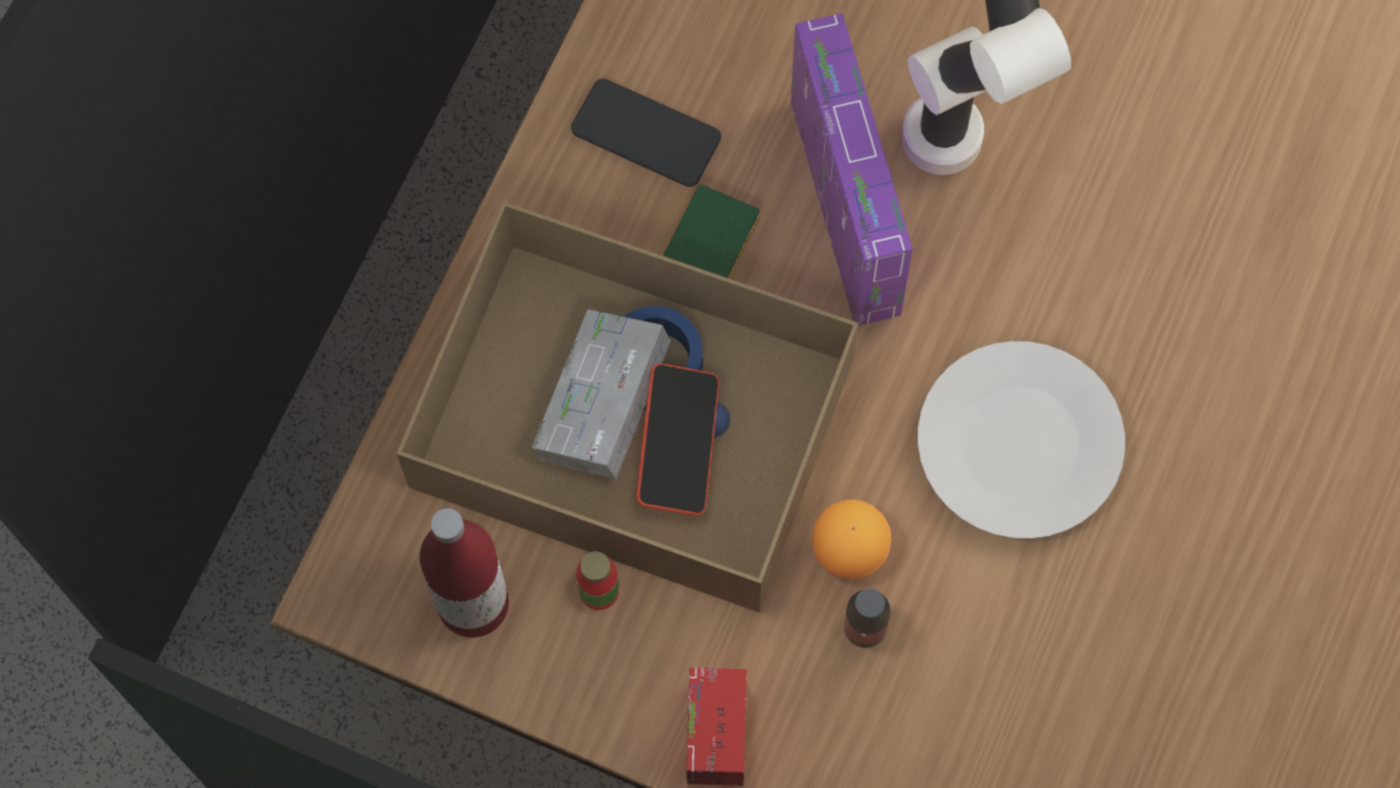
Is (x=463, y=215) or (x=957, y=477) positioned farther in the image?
(x=463, y=215)

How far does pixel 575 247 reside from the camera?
301.3cm

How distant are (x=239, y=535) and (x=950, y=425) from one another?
1.188 metres

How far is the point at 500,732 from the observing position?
12.098 feet

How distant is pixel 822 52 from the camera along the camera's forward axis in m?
2.944

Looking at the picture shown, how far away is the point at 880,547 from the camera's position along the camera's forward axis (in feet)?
9.539

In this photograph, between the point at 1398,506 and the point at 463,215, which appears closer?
the point at 1398,506

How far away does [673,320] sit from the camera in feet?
9.853

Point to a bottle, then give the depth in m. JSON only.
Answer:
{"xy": [597, 581], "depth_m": 2.868}

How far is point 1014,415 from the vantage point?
301.6 cm

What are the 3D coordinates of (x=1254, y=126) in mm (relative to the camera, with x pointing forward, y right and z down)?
(3128, 621, -299)

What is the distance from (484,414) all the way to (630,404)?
0.194 meters

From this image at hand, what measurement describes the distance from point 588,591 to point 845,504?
28.3cm

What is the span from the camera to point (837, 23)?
2954mm

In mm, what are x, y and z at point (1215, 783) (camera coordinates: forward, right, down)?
(2889, 533, 403)

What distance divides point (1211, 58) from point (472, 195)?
1.193 meters

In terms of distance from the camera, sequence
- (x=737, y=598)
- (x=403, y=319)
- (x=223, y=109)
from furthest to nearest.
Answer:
(x=403, y=319) → (x=223, y=109) → (x=737, y=598)

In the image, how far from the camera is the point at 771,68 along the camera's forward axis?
10.350 feet
